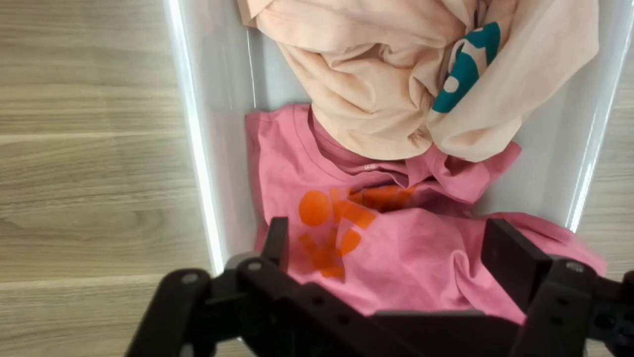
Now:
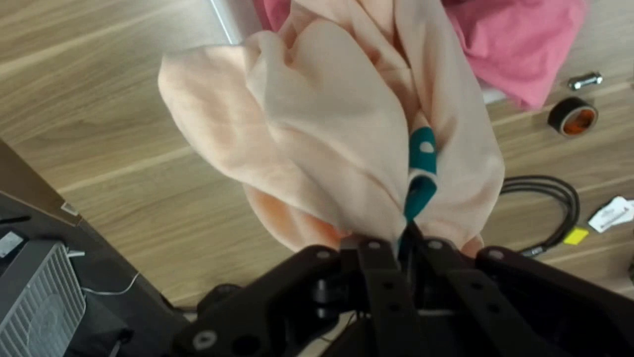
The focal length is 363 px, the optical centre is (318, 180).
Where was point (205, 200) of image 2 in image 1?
[124, 341]
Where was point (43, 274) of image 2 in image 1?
out of view
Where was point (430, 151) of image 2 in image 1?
moved
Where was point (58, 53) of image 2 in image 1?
[6, 142]
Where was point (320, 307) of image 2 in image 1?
on the gripper
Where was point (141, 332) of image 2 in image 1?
out of view
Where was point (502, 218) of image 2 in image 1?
out of view
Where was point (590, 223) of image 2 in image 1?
out of view
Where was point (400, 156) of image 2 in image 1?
moved
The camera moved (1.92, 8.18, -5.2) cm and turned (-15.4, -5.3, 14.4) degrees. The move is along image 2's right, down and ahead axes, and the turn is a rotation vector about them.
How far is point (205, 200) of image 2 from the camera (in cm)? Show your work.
Match in image 1: (124, 341)
Lens distortion: small
Without the rotation = (124, 341) rotated by (15.4, 5.3, -14.4) degrees = (208, 264)
Disparity in y = 264 - 200 = 64 px
Pixels from centre = 264 - 180 = 84 px
Depth = (focal length * move down - pixels from centre * move ahead) / disparity = (363 * 8.18 - 84 * (-5.2)) / 64 = (2969.34 - (-436.8)) / 64 = 3406.14 / 64 = 53.2 cm
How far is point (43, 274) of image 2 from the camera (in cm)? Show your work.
Match in image 1: out of view, so can't triangulate
Estimated depth ≈ 154.0 cm
